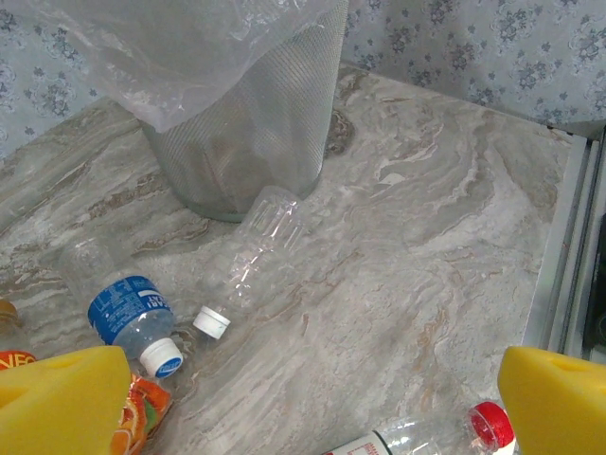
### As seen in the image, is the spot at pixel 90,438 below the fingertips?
yes

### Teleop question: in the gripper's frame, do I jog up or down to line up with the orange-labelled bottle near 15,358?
down

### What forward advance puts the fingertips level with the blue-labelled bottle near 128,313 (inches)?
7.3

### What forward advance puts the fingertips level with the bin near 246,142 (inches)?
11.8

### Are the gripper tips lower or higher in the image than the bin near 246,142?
lower

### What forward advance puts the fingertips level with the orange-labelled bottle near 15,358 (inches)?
6.4

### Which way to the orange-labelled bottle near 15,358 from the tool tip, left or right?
left

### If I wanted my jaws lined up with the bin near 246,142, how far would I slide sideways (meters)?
left: 0.065

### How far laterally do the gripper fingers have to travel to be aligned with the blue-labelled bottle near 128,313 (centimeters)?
left: 15.8

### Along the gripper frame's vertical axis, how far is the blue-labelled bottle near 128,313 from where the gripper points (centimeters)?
down: 13.2

